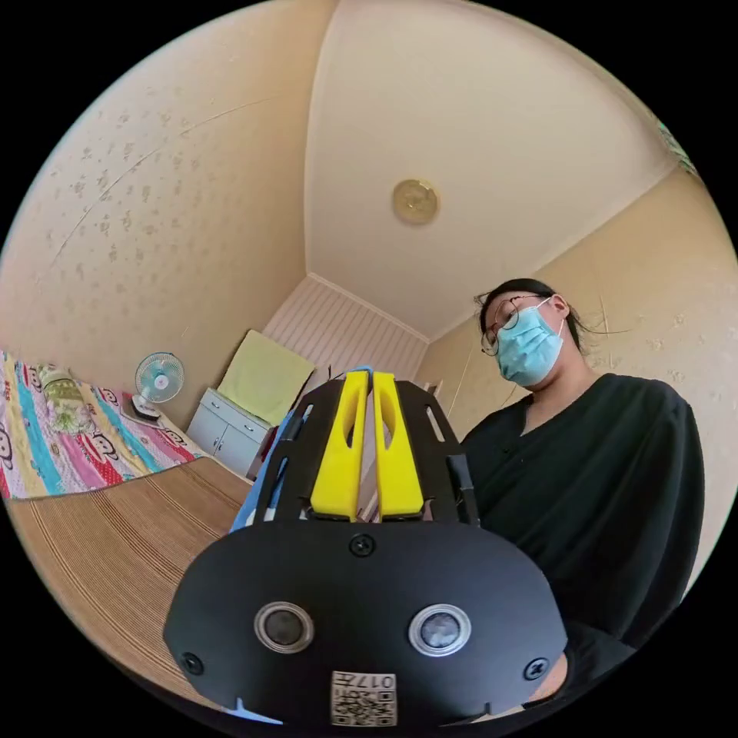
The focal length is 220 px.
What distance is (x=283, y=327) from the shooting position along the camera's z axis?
3.341 m

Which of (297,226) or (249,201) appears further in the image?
(297,226)

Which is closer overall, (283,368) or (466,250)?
(466,250)

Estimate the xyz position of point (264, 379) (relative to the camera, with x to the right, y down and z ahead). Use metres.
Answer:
(-1.451, 0.058, 2.728)

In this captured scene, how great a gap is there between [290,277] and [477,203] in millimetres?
2774

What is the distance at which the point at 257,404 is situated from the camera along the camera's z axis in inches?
103.28

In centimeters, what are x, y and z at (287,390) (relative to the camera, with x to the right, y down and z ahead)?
(-112.5, 20.4, 279.9)

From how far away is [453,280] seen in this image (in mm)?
2524

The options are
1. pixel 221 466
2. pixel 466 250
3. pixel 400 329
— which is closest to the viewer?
pixel 221 466

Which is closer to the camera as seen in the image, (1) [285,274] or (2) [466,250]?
(2) [466,250]

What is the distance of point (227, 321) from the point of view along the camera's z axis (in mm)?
2201

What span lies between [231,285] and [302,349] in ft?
5.132

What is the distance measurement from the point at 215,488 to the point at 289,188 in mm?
2789

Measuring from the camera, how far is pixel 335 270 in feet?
11.070

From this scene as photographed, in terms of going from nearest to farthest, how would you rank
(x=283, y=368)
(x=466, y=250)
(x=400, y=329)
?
(x=466, y=250)
(x=283, y=368)
(x=400, y=329)

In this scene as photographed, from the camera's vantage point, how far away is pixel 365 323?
3751mm

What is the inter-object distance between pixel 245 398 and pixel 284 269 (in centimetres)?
190.9

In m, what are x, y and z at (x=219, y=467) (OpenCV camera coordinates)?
(-1.109, 0.679, 1.267)

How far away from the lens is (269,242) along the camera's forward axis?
207.8cm

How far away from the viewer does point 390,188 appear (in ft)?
5.737

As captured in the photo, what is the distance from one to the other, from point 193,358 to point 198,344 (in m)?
0.168

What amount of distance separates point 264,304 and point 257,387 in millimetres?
1203

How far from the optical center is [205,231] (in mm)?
1190
